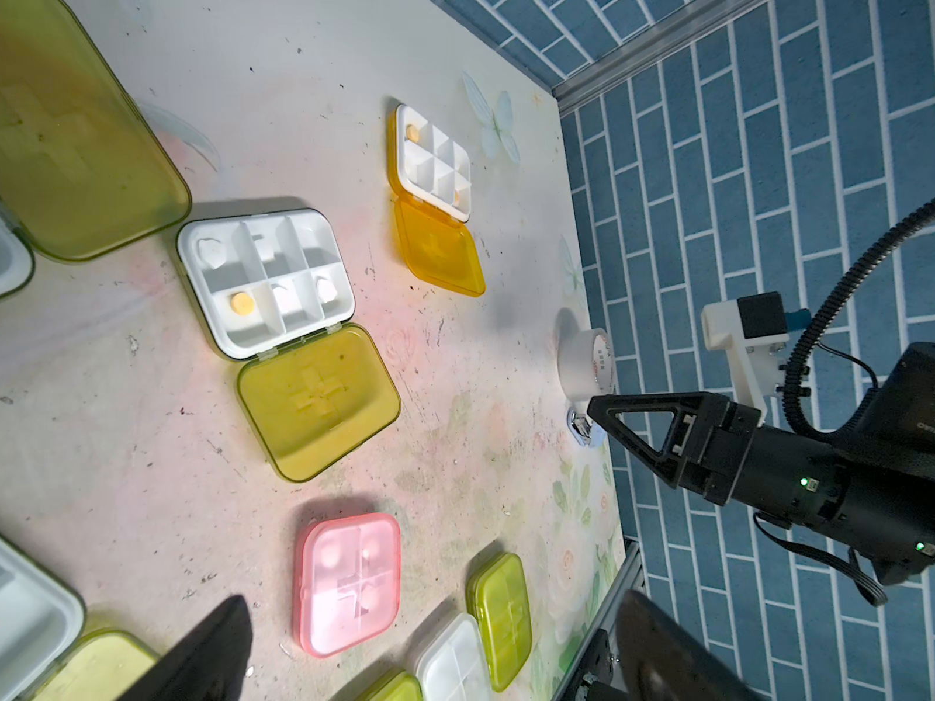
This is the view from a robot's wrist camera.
[request] Is the yellow-green lid at pixel column 3, row 69 positioned less than 400 mm from the arm's fingertips?
[reply] yes
